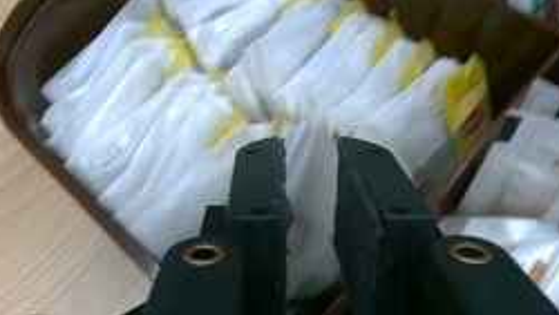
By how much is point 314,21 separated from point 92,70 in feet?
0.25

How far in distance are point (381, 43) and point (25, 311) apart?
0.502 ft

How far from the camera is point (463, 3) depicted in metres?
0.16

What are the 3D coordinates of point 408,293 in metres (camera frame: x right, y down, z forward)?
(0.023, 0.024, 0.084)

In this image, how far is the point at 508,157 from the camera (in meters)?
0.14

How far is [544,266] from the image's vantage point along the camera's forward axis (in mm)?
111

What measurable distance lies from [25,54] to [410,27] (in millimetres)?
128

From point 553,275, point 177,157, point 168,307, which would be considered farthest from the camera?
point 177,157

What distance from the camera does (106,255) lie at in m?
0.17

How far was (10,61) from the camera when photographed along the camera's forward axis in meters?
0.14

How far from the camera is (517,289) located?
6.6cm

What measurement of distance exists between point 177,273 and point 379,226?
0.03m

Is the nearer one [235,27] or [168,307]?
[168,307]

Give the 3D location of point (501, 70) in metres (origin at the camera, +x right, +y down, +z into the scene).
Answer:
(0.072, -0.028, 0.160)

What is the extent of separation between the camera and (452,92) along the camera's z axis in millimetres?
158

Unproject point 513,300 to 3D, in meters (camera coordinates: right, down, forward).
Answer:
(0.031, 0.019, 0.064)

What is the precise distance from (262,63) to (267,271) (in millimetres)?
91

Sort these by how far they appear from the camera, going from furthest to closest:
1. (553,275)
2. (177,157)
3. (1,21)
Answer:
1. (1,21)
2. (177,157)
3. (553,275)

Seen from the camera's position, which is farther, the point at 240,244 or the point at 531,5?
the point at 531,5

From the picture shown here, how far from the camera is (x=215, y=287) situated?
0.07 m

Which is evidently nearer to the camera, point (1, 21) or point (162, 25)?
point (162, 25)

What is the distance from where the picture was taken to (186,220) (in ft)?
0.44
